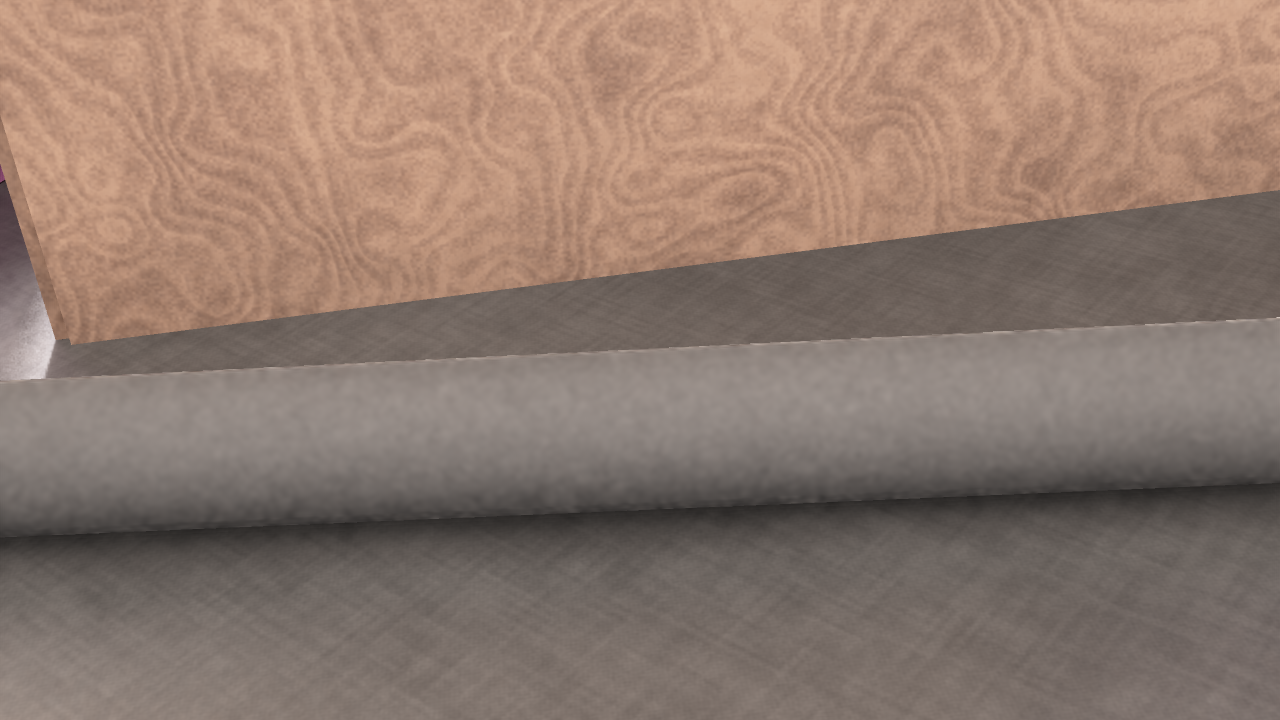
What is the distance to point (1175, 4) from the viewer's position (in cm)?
30.4

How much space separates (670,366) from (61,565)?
0.101 m

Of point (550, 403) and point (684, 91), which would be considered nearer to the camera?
point (550, 403)

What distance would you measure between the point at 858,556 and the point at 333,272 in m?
0.126

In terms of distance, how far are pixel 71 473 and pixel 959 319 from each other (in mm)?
156

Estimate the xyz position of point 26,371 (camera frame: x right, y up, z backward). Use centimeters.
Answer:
(-11.7, -0.2, -30.5)

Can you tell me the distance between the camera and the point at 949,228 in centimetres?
32.3

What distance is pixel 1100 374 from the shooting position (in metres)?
0.233

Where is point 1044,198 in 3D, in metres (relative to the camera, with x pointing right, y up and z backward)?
(0.081, 0.032, -0.323)

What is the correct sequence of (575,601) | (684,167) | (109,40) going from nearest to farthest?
(575,601)
(109,40)
(684,167)

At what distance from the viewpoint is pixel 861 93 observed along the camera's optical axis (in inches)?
12.03

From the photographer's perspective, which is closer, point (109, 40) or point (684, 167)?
point (109, 40)

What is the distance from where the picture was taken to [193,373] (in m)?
0.252

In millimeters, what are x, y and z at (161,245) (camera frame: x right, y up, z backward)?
(-91, 22, -304)

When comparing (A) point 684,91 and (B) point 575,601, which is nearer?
(B) point 575,601

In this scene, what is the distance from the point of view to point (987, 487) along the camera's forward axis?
0.786ft

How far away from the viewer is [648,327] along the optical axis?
0.301 meters

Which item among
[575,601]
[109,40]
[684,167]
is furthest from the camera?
[684,167]

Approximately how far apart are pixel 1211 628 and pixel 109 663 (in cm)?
15.6

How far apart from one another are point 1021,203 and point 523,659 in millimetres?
153

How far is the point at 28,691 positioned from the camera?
0.228 meters

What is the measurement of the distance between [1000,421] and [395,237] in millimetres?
129

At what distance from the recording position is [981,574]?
234 mm
